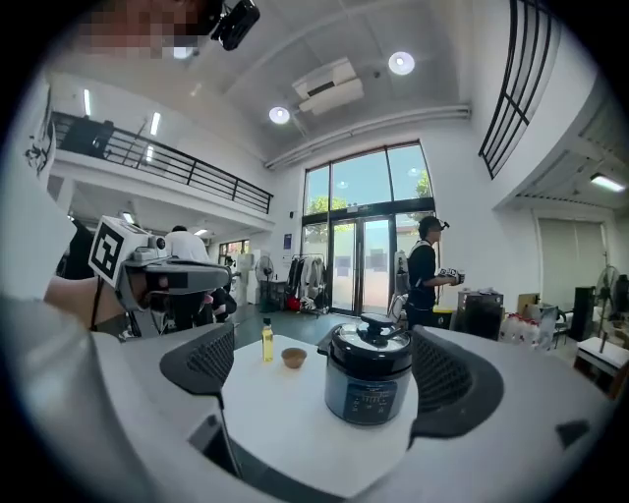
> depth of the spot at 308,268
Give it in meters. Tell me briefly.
Roughly 4.41m.
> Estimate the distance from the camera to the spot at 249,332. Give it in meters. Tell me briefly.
Estimated at 2.85m.
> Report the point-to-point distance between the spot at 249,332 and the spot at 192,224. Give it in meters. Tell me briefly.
Around 5.53m.
